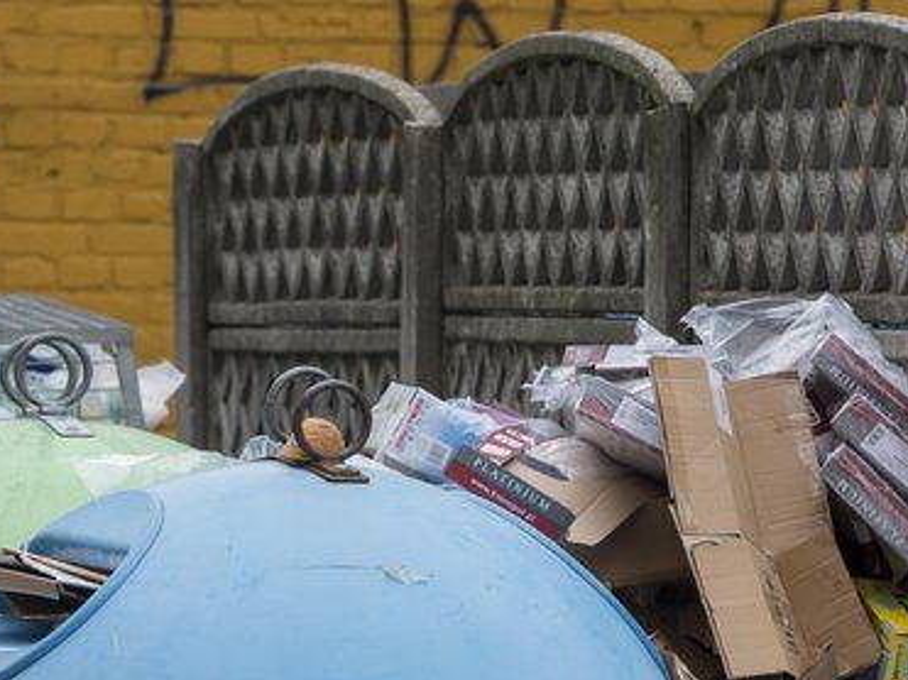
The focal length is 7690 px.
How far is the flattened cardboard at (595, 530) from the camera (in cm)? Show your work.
Opposite edges: (531, 453), (680, 580)
True span ≈ 30.6 cm
Apparent span = √((680 − 531)² + (580 − 453)²) = 196 px
Depth = focal length × true span ÷ apparent span = 7690 × 30.6 ÷ 196 = 1200.6 cm
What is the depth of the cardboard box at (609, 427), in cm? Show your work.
Opposite edges: (566, 409), (665, 465)
True span ≈ 17.6 cm
Apparent span = √((665 − 566)² + (465 − 409)²) = 114 px
Depth = focal length × true span ÷ apparent span = 7690 × 17.6 ÷ 114 = 1187.2 cm
